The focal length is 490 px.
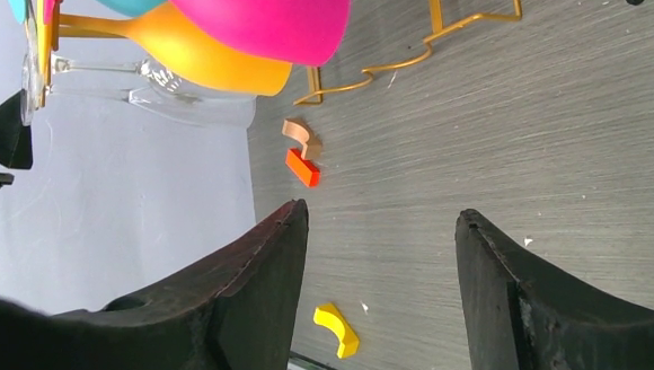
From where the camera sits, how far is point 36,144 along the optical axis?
0.828 meters

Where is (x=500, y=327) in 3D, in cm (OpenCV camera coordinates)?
(3.0, 2.5, 8.4)

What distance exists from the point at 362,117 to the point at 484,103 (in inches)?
7.73

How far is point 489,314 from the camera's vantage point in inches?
3.62

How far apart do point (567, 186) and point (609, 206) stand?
37mm

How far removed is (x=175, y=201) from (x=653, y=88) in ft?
2.632

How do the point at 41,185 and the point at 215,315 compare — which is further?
the point at 41,185

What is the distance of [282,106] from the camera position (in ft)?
2.596

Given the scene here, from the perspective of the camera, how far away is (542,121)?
1.283ft

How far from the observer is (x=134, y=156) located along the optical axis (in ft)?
2.961

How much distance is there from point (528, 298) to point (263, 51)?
0.946 feet

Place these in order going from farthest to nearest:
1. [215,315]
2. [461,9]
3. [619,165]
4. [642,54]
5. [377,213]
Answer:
[377,213]
[461,9]
[619,165]
[642,54]
[215,315]

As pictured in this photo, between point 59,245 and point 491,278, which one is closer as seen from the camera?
point 491,278

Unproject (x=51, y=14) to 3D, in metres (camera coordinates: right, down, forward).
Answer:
(-0.152, -0.096, 0.286)

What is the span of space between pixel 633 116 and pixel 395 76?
27.6cm

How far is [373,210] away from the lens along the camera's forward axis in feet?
1.997

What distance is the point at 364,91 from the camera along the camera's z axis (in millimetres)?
602

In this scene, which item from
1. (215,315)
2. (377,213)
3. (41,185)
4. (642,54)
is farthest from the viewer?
(41,185)

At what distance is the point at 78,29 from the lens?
35.2 centimetres

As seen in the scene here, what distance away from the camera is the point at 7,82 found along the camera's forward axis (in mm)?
812

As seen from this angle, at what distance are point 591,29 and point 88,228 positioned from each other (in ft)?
2.636

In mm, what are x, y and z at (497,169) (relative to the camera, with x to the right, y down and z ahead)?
(159, -14, 437)
